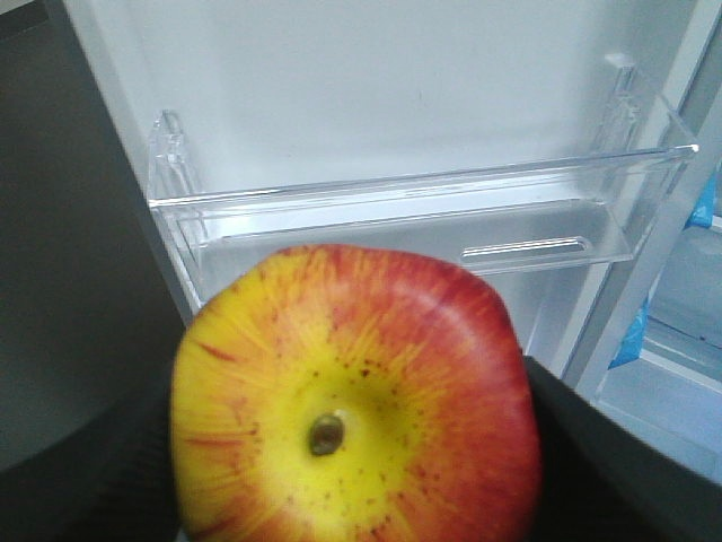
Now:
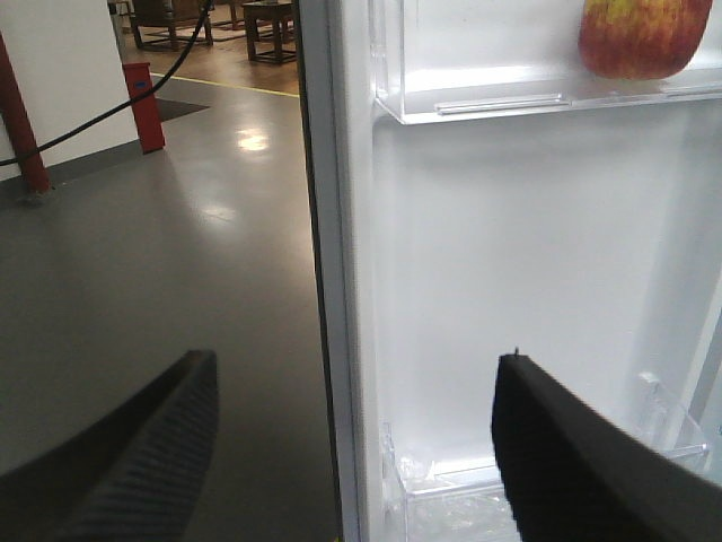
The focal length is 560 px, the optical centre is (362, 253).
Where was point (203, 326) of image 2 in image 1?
hidden
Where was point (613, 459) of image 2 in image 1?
on the gripper
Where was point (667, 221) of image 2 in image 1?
[518, 285]
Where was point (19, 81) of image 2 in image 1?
out of view
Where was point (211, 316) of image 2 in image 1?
hidden
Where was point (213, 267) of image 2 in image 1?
hidden
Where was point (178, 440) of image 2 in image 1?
on the gripper
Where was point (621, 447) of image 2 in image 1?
on the gripper
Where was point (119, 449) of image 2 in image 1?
on the gripper
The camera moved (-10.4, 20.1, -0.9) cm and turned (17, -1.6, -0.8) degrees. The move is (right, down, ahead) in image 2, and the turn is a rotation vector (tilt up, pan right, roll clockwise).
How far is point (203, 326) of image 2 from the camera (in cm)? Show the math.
Match in image 1: hidden, so can't triangulate
Estimated depth ≈ 198.2 cm
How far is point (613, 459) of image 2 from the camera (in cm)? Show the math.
Match in image 1: it moves with the camera, so can't triangulate
Estimated depth ≈ 8.0 cm
